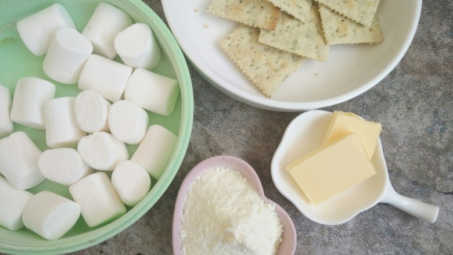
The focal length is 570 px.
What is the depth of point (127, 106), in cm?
33.3
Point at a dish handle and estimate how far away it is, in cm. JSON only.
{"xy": [410, 205], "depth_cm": 35.7}
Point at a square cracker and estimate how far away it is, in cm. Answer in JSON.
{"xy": [259, 59], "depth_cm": 35.2}
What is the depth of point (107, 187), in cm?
33.2
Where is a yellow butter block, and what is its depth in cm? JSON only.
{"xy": [333, 168], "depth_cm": 34.1}
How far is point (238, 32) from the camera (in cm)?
35.7
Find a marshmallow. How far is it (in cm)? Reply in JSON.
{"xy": [43, 27], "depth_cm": 33.9}
